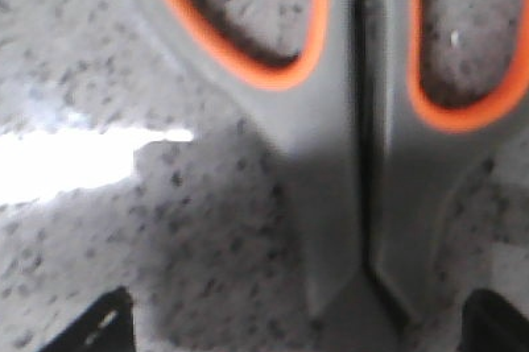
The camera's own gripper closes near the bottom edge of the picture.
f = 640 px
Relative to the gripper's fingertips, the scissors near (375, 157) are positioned 1cm to the right, 3cm up and 2cm forward.
